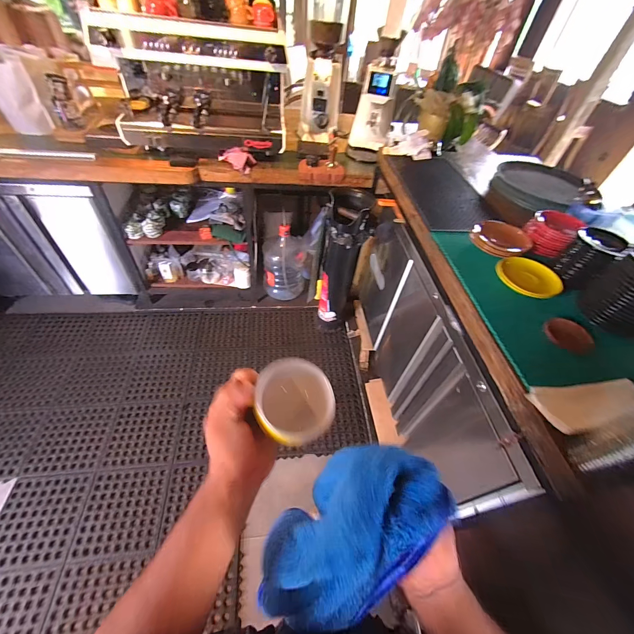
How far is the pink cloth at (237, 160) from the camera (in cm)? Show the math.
Opposite edges: (222, 152), (251, 169)
True size ≈ 15.5 cm
Size in pixels = √((251 − 222)² + (169 − 152)²) = 34 px
Focal length ≈ 290 px
Distance from the camera = focal length × true size / size in pixels = 290 × 15.5 / 34 = 132.2 cm
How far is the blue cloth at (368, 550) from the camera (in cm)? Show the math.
Opposite edges: (424, 458), (284, 622)
True size ≈ 21.6 cm
Size in pixels = √((424 − 284)² + (622 − 458)²) = 216 px
Distance from the camera = focal length × true size / size in pixels = 290 × 21.6 / 216 = 29.0 cm
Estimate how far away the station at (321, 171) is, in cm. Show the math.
Opposite edges: (298, 170), (345, 173)
True size ≈ 22.9 cm
Size in pixels = √((345 − 298)² + (173 − 170)²) = 47 px
Distance from the camera = focal length × true size / size in pixels = 290 × 22.9 / 47 = 141.3 cm
